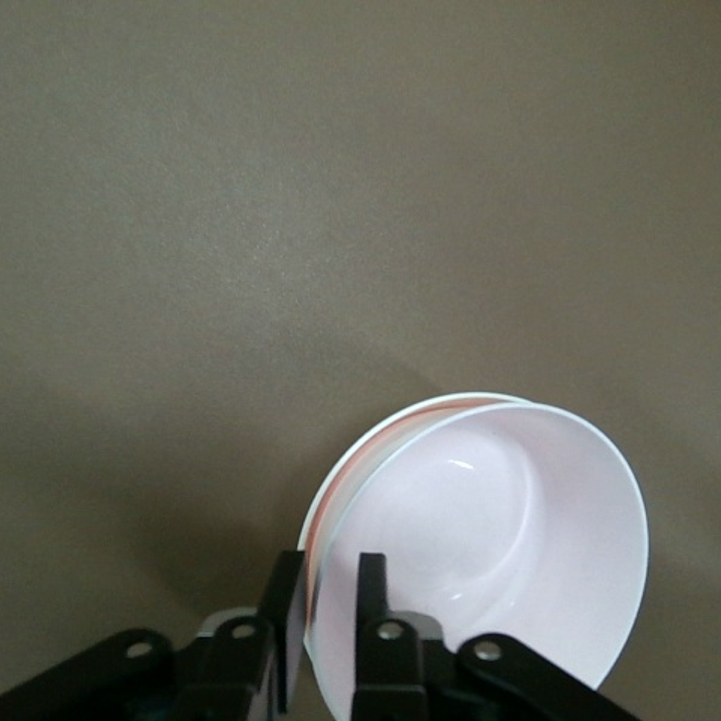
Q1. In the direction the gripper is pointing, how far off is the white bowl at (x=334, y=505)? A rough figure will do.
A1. The remaining forward travel before the fingers are even with the white bowl at (x=334, y=505) is 13 mm.

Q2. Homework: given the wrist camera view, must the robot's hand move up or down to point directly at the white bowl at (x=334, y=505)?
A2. Pointing the TCP at the white bowl at (x=334, y=505) means moving it in the image up.

